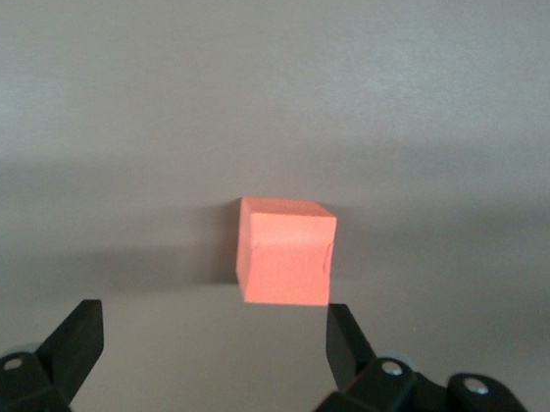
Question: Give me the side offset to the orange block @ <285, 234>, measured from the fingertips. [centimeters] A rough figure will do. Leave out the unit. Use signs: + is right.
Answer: +4

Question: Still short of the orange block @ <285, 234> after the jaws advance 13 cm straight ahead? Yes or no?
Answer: No

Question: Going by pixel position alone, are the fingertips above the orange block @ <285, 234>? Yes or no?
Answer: No

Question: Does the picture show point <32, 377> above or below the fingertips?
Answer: Below

